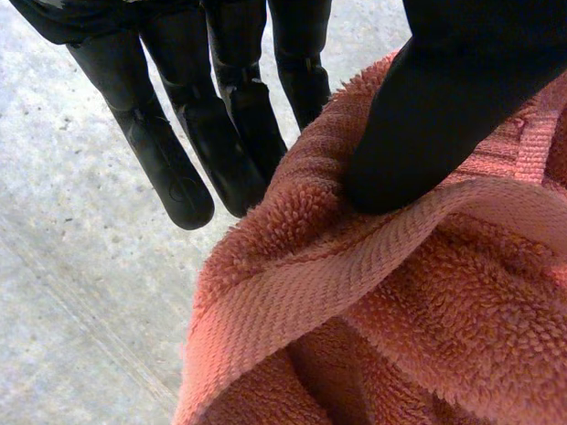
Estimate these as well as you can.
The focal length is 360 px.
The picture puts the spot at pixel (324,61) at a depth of 1003 millimeters.
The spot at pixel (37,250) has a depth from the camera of 558 millimeters.
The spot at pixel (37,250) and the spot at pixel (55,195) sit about 96 millimeters from each other.
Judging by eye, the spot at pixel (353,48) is 1089 millimeters from the camera.
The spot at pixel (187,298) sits 646 millimeters from the camera.
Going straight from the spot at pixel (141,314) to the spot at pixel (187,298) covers 81 millimeters.
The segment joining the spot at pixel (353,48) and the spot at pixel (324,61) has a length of 151 millimeters.
